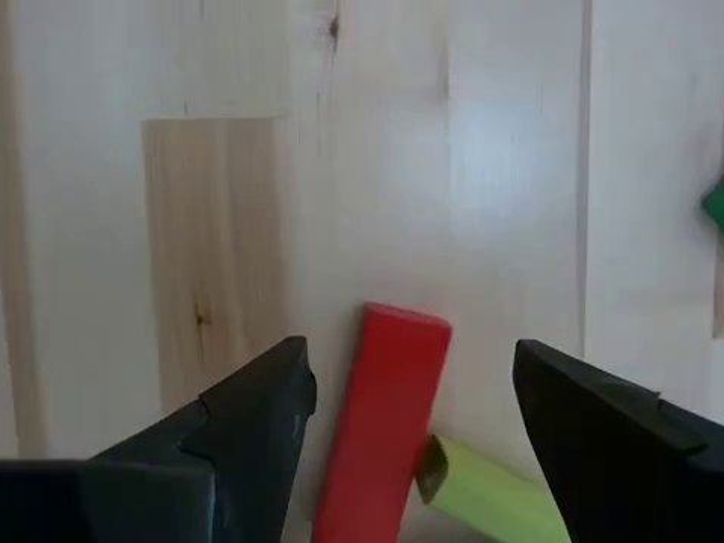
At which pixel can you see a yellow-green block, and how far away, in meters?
(492,490), 0.133 meters

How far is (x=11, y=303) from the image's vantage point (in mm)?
144

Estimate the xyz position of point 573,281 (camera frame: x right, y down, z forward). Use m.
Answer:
(0.066, 0.003, 0.152)

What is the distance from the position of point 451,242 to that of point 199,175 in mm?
77

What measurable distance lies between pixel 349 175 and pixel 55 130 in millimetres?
84

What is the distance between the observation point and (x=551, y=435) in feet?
0.293

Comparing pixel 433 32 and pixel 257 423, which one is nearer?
pixel 257 423

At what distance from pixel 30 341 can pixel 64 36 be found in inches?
3.45

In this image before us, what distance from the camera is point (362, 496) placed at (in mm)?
142

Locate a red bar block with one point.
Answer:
[386, 423]

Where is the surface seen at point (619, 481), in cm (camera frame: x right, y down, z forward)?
(3.7, 3.1, 7.0)

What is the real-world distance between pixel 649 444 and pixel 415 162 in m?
0.102

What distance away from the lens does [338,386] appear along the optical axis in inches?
5.95

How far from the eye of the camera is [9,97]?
0.452ft

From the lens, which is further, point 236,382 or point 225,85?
point 225,85

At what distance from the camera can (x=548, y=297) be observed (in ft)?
0.497

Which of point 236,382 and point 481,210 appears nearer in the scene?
point 236,382

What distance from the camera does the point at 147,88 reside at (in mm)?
139

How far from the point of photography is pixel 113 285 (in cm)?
14.5
